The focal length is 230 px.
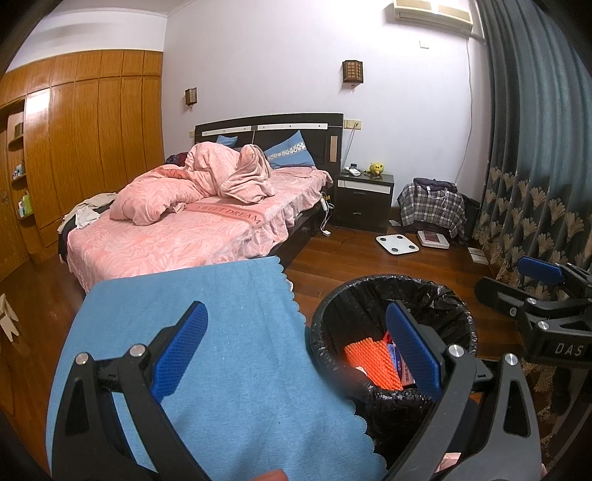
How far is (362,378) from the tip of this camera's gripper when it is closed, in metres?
0.248

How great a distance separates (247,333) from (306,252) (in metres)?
1.292

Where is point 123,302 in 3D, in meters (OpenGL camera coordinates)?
(-0.447, -0.151, -0.441)

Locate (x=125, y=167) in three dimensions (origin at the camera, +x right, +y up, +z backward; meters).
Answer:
(-2.509, 1.113, -2.471)

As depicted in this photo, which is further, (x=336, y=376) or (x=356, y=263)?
(x=356, y=263)

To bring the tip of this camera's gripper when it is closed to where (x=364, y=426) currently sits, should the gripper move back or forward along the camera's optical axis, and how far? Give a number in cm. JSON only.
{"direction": "forward", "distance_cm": 11.0}

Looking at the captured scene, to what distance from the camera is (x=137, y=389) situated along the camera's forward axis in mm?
45

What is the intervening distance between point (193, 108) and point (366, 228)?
2761mm

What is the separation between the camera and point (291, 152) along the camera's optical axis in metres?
2.034

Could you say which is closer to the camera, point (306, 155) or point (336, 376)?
point (336, 376)

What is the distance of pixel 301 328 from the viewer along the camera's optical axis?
42.5cm

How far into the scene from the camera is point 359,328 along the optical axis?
49.1 centimetres

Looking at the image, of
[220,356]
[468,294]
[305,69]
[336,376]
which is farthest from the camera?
[305,69]

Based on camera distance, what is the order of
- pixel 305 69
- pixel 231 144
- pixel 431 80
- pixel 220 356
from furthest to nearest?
pixel 231 144, pixel 305 69, pixel 431 80, pixel 220 356

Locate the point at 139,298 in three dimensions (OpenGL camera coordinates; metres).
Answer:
(-0.401, -0.139, -0.463)

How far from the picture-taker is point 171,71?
7.732ft

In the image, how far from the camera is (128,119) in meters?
2.231

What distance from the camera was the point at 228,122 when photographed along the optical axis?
2.399 m

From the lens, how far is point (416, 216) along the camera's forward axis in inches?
71.93

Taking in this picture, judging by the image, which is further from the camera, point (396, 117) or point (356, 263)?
point (396, 117)

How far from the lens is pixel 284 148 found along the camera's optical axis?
2069 millimetres

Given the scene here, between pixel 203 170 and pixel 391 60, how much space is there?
1.996 metres

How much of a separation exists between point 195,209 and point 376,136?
174.3cm

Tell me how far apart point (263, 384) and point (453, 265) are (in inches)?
67.11

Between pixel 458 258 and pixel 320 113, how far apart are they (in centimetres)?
185.3

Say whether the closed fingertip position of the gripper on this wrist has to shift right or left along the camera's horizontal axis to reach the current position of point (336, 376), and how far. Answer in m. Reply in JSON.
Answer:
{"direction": "right", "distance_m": 0.059}

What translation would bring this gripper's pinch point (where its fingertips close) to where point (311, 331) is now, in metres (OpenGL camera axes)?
(0.025, -0.124, -0.258)
